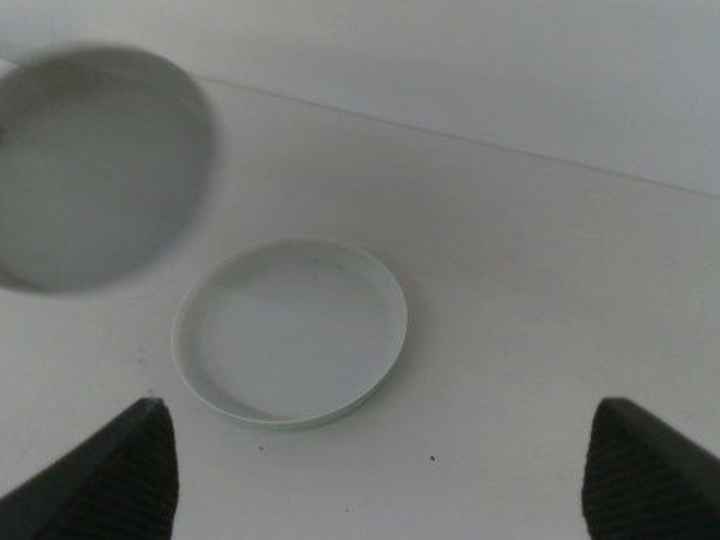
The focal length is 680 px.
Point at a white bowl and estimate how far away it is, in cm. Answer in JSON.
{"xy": [293, 330], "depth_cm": 55.3}
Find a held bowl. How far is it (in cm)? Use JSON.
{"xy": [68, 167], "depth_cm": 43.1}
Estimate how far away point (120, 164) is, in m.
0.437
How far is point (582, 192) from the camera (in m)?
0.639
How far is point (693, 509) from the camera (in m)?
0.085
